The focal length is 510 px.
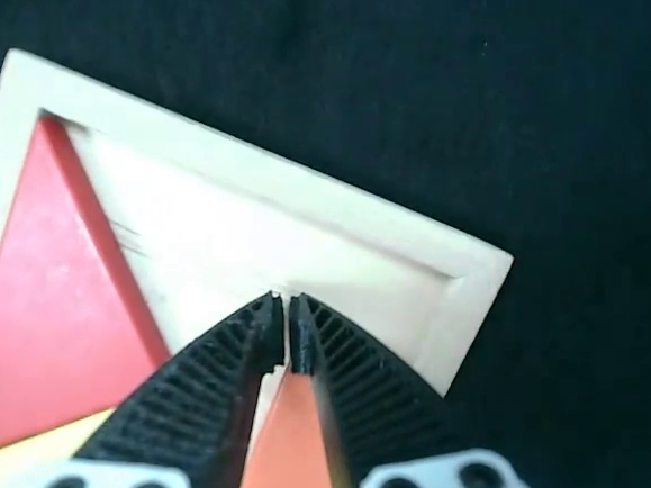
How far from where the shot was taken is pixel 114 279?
12.1 cm

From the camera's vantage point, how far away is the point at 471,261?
0.373ft

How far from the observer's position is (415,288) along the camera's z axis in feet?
0.384

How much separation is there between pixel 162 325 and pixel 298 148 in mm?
55

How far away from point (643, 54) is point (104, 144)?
0.392ft

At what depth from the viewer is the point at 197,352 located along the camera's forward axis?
0.106 meters

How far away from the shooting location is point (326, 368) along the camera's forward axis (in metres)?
0.102

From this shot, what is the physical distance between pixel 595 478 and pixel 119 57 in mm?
152

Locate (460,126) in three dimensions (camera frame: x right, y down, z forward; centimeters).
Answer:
(3.0, -2.6, 11.3)

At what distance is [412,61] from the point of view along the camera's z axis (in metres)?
0.112

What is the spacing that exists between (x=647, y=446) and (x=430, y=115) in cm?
9.6

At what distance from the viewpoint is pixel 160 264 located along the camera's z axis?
12.2 cm

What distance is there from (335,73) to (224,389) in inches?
2.78

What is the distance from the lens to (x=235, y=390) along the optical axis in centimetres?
9.7

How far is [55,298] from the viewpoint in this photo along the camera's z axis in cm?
12.3

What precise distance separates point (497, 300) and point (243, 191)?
64 mm

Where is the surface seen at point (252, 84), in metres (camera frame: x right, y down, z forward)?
(-0.016, -0.036, 0.115)

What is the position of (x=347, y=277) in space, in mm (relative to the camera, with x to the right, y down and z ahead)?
(5, 8, 119)
